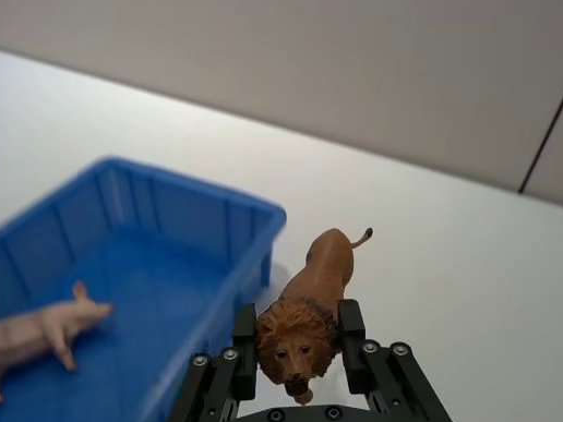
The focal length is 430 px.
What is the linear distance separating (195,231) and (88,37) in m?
0.486

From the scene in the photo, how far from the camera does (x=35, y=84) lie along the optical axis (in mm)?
676

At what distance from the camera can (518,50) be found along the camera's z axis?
1.477 ft

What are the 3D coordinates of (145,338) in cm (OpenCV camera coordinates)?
(-9.9, 9.3, 31.5)

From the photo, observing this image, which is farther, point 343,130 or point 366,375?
point 343,130

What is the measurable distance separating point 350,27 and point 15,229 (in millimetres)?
414

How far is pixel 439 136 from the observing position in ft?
1.756

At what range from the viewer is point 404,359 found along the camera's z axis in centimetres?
14.1

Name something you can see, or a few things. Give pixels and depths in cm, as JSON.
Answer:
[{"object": "brown lion doll", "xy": [309, 305], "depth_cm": 16.5}]

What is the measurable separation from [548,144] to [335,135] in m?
0.259

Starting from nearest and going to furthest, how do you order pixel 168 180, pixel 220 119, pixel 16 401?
pixel 16 401, pixel 168 180, pixel 220 119

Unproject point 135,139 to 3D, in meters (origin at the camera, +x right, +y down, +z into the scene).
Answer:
(-0.188, -0.093, 0.556)

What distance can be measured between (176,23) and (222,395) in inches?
23.25

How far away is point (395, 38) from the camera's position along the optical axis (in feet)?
1.628

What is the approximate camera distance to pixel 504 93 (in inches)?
18.79

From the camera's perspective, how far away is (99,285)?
13.86 inches

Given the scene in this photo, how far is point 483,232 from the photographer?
0.435m

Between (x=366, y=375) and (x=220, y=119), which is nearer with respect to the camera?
(x=366, y=375)
